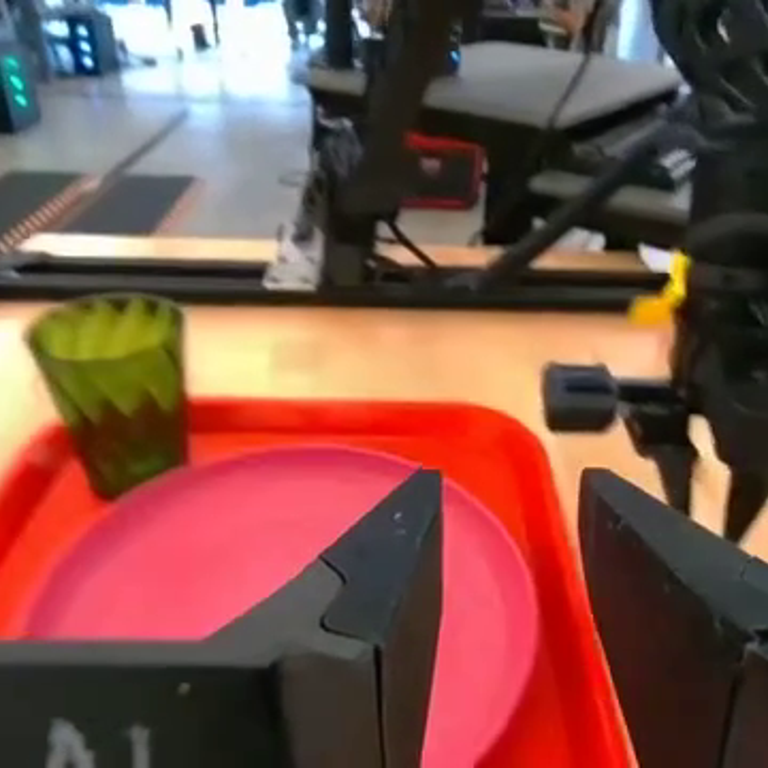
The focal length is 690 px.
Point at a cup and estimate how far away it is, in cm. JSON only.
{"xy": [124, 391], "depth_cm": 39.6}
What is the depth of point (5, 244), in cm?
283.2
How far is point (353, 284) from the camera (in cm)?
70.9
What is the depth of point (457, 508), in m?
0.416
